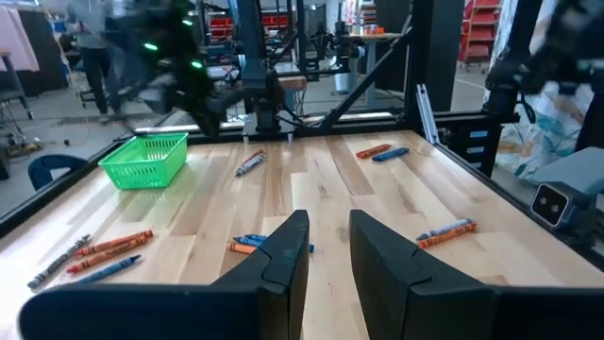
Prompt: How much must you move, and which ways, to put your fingers on the grey crayon at pixel (41, 278) (mm)?
Response: Left: 307 mm, then down: 173 mm, then forward: 182 mm

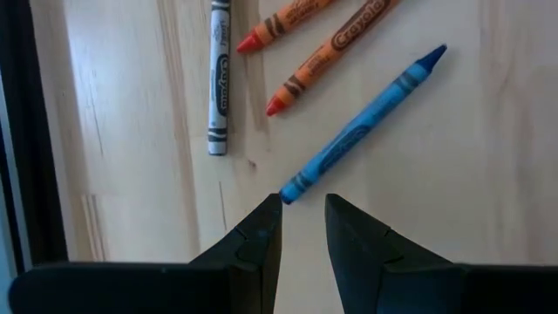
Prompt: How much must you move, and which ways, to put your fingers on the orange paper-wrapped wax crayon at pixel (370, 13) (mm)?
Response: Right: 27 mm, then up: 72 mm, then forward: 32 mm

